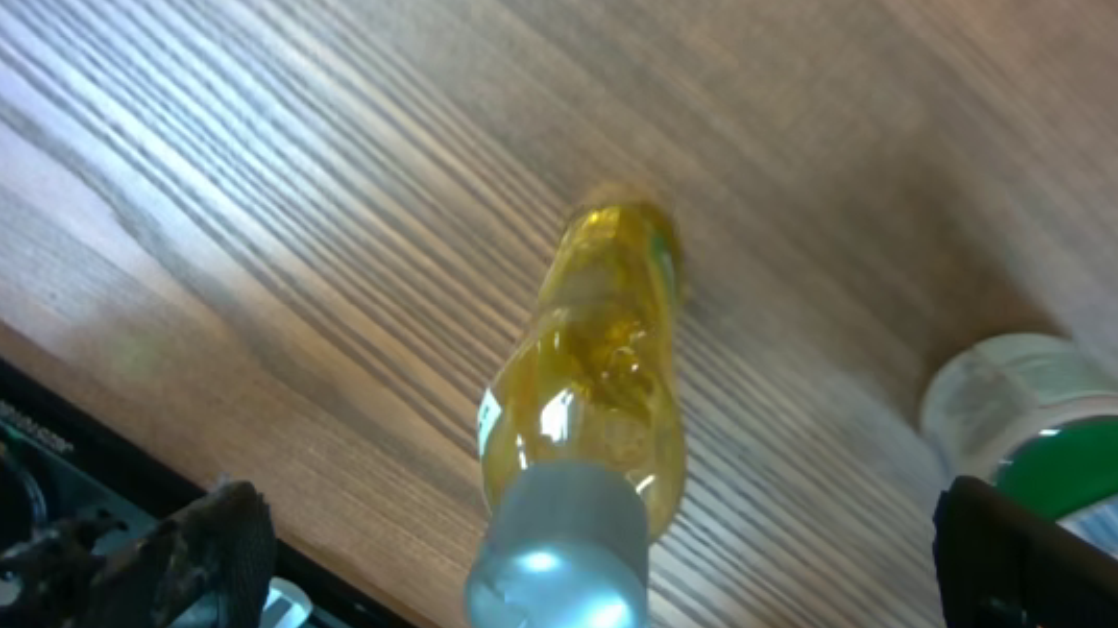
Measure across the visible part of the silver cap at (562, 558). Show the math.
Real size: about 2.8 cm
Edges: (478, 558), (645, 558)
Apparent size = 645 - 478 = 167 px
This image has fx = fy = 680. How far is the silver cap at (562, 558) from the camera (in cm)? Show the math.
Distance from the camera = focal length * real size / apparent size = 680 * 2.8 / 167 = 11.4 cm
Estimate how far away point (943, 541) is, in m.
0.094
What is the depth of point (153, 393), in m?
0.307
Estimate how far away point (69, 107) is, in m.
0.259
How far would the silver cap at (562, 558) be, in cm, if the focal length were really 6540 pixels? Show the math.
Distance from the camera = focal length * real size / apparent size = 6540 * 2.8 / 167 = 109.7 cm
